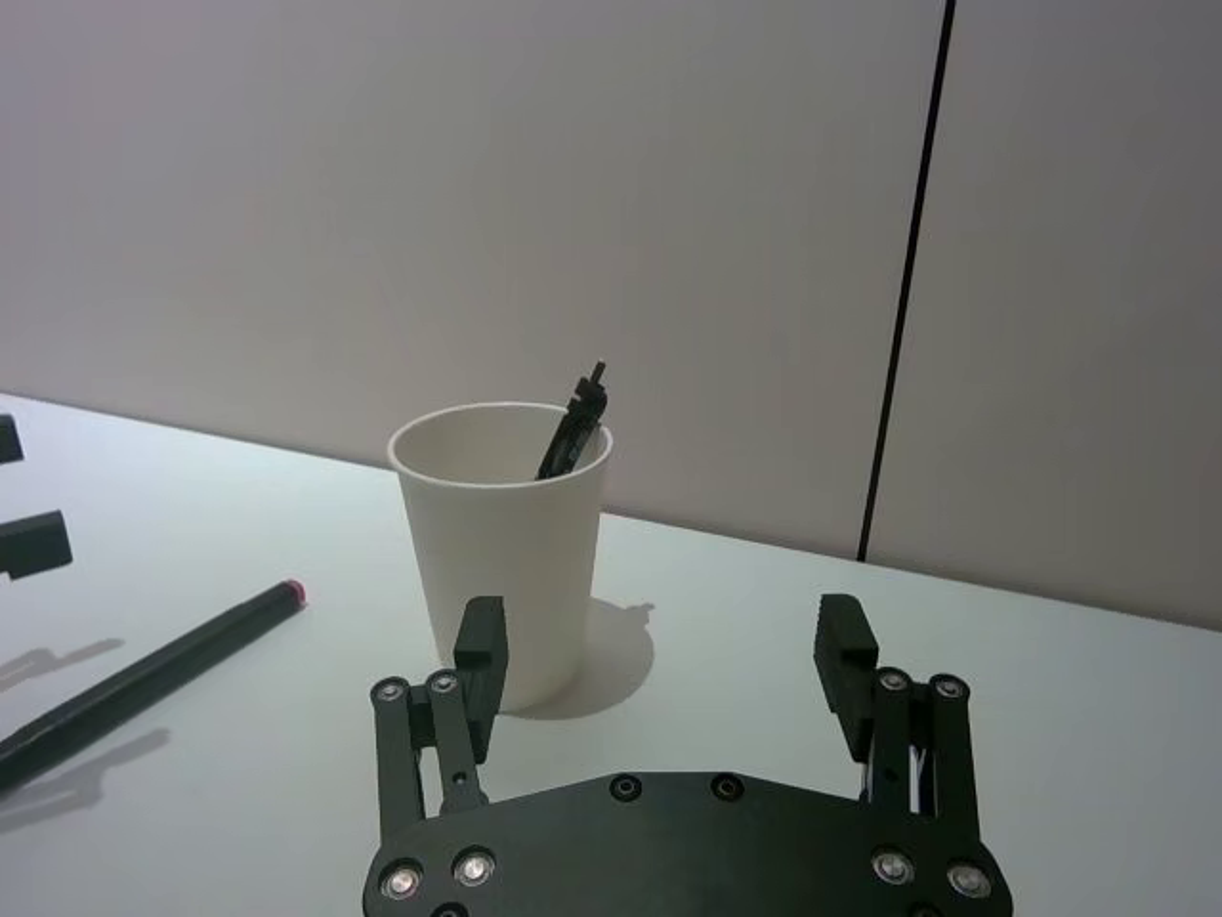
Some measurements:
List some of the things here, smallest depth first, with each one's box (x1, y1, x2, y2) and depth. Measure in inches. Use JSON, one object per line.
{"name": "white paper cup", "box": [388, 403, 613, 711], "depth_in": 10.5}
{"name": "black pen", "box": [0, 581, 306, 797], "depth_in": 11.4}
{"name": "black pen", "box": [537, 361, 607, 480], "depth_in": 12.3}

